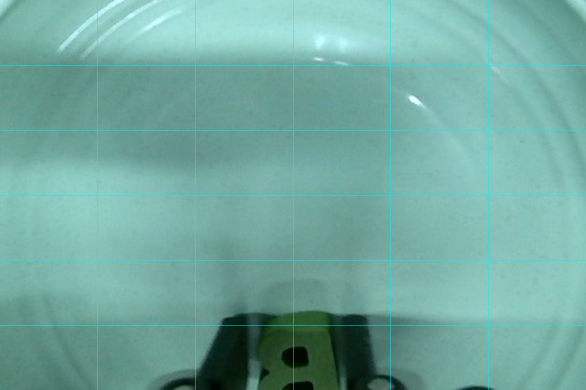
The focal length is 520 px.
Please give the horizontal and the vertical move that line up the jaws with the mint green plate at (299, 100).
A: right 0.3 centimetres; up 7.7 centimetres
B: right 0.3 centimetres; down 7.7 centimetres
A
